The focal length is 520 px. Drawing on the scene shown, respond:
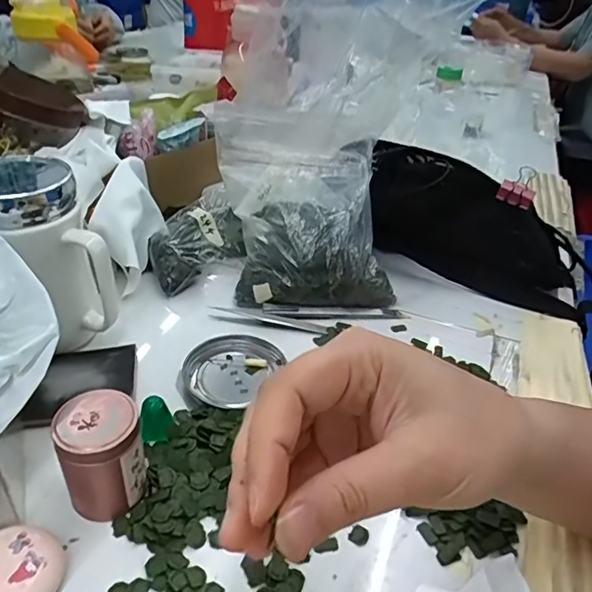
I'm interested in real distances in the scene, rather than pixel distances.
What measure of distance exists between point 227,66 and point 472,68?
0.733 meters

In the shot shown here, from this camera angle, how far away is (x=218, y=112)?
1.598ft

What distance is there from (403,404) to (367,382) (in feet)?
0.050

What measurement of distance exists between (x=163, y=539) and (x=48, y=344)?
0.128 metres

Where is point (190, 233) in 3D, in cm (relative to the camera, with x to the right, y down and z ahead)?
(-10.1, -6.0, 50.0)

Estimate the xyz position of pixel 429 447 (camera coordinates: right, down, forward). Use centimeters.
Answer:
(4.6, 5.2, 17.8)

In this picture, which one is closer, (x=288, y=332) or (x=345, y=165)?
(x=288, y=332)

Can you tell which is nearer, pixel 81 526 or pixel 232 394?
pixel 81 526

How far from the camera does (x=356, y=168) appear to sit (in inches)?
19.82

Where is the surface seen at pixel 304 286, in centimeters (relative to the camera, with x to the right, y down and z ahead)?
(0.7, -0.8, 46.7)

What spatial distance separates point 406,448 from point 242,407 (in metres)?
0.216

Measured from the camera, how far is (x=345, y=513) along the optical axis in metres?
0.166

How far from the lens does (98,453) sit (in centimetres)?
27.2

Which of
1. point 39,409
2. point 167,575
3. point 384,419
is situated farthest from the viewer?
point 39,409

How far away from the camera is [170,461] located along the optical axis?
32.7 centimetres

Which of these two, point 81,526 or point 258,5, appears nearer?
point 81,526

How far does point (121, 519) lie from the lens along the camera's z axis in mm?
306

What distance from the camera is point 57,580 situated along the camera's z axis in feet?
0.865

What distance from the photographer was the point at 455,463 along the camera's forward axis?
18.1 centimetres

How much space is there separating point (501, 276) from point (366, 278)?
0.494 feet

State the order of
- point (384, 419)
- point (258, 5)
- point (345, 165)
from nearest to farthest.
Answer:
point (384, 419)
point (345, 165)
point (258, 5)

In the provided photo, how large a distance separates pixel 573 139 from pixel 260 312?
4.792ft

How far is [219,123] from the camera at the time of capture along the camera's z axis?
492mm
